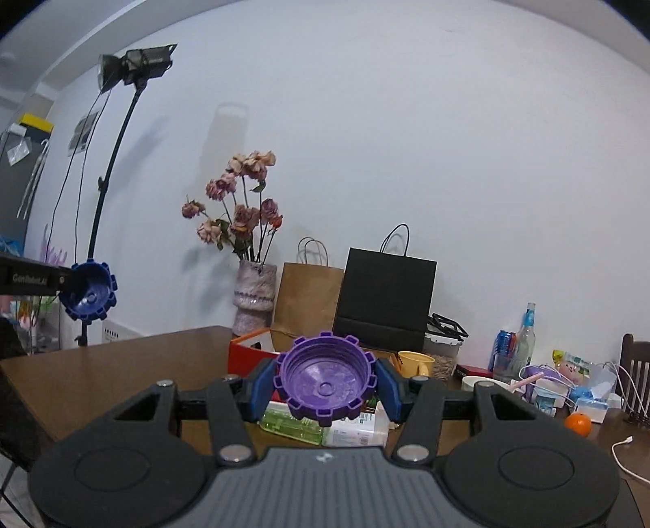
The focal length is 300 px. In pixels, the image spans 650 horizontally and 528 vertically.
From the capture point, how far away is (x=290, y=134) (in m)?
1.018

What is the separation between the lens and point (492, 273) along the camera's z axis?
2.791ft

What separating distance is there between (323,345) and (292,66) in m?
1.337

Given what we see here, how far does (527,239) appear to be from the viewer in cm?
81.7

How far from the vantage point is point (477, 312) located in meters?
0.864

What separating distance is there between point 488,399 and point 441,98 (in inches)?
45.64

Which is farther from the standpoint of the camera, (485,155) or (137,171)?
(137,171)

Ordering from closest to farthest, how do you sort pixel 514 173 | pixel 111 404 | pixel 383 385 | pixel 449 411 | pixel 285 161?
pixel 449 411, pixel 383 385, pixel 111 404, pixel 514 173, pixel 285 161

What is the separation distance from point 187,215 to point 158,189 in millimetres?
442

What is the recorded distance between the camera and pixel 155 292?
3.821ft

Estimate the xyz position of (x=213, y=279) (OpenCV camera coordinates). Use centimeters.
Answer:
(-42.8, -5.3, 108.9)

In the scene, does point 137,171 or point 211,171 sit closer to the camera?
point 211,171

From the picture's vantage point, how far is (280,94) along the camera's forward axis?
1.032 metres

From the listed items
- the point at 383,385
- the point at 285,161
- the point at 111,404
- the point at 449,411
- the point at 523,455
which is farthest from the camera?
the point at 285,161

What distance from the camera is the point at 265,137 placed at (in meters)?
1.044

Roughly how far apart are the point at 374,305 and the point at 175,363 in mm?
534

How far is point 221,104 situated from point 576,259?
1.549 m

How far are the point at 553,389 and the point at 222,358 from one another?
77.8cm

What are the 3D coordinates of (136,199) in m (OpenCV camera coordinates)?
(-0.922, -0.458, 1.212)

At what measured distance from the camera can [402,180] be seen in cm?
92.0

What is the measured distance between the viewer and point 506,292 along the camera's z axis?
33.03 inches

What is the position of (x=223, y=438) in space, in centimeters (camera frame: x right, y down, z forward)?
(-2.4, 3.4, 6.2)

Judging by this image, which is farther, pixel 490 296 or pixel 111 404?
pixel 490 296
